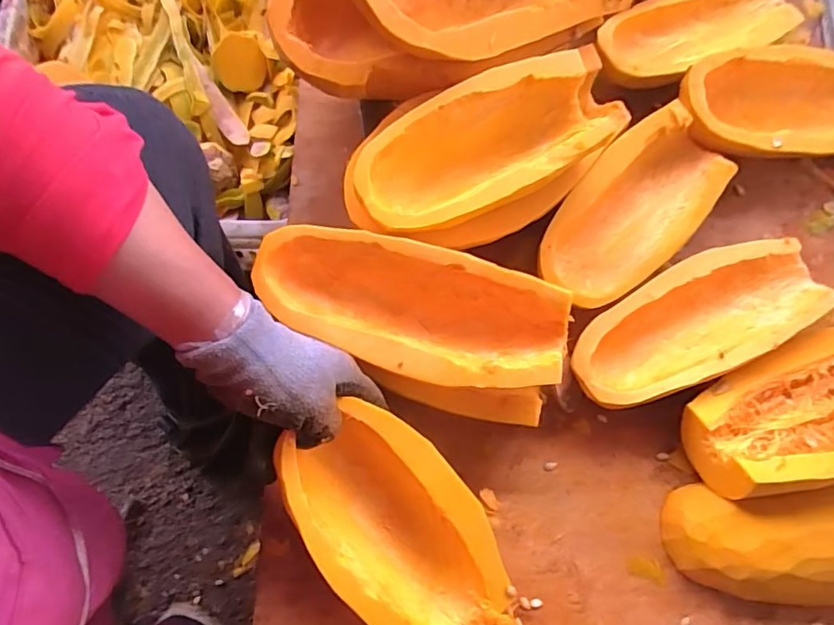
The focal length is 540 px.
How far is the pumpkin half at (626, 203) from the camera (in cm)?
49.5
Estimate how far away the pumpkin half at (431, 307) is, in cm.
43.4
